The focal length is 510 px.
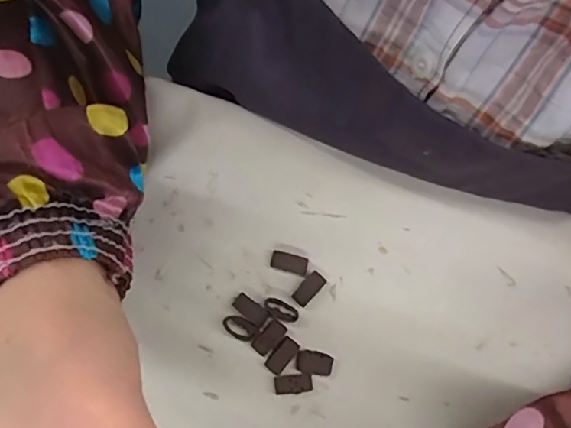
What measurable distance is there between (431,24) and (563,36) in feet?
0.20

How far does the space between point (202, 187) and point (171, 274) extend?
5.4cm

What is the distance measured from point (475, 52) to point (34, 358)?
22.6 cm

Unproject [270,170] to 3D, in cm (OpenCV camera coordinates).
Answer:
(-0.9, -2.6, 30.6)

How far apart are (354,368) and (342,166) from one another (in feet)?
0.38

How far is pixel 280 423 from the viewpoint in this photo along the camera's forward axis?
281 mm

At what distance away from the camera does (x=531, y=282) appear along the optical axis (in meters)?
0.29

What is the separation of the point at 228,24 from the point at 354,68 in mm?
85

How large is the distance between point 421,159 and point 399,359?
0.368ft

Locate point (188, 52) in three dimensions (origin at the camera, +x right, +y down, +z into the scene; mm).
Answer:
(-60, -100, 316)

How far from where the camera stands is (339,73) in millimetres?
255

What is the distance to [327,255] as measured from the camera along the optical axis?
0.30 metres

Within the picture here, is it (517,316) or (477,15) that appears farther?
(517,316)

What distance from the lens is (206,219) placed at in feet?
0.99

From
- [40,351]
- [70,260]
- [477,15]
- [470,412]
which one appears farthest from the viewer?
[470,412]

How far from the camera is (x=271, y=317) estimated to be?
287 millimetres

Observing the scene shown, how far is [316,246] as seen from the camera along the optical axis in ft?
0.98

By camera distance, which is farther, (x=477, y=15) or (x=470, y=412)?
(x=470, y=412)

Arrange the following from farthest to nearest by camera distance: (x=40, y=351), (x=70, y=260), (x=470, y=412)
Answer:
(x=470, y=412), (x=70, y=260), (x=40, y=351)

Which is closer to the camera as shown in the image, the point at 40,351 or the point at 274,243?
the point at 40,351

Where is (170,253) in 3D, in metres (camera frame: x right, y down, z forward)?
(-0.067, 0.023, 0.299)

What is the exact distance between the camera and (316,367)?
0.28 m

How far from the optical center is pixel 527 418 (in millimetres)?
210
